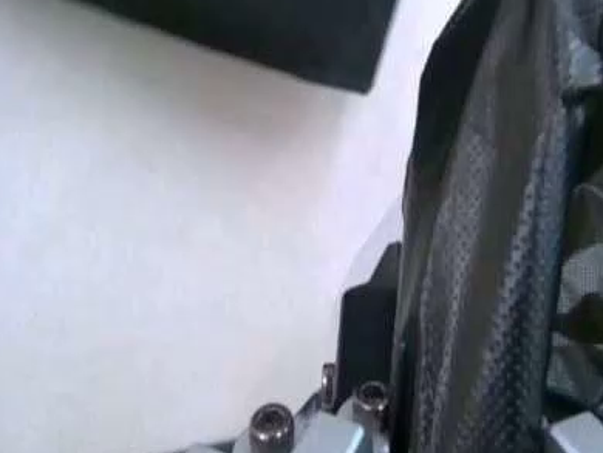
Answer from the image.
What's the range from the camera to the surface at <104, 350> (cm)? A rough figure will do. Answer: About 49 cm.
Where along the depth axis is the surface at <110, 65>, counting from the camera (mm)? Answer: Estimated at 391 mm.
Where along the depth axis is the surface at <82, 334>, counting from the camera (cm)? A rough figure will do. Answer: Roughly 47 cm from the viewpoint.
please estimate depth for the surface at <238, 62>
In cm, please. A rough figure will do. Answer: 44 cm, roughly.
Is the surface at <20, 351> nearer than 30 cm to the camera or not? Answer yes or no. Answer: No
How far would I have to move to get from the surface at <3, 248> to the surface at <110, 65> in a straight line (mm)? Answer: ~133 mm
